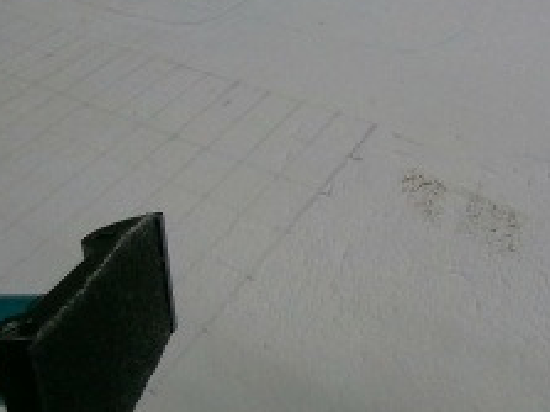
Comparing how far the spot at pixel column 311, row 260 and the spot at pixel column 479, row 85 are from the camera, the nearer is the spot at pixel column 311, row 260.
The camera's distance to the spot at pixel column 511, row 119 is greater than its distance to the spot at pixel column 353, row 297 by 5.2 centimetres.
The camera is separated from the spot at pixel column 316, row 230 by 19.7 centimetres.
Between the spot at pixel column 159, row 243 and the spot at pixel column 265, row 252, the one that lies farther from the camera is the spot at pixel column 265, row 252.
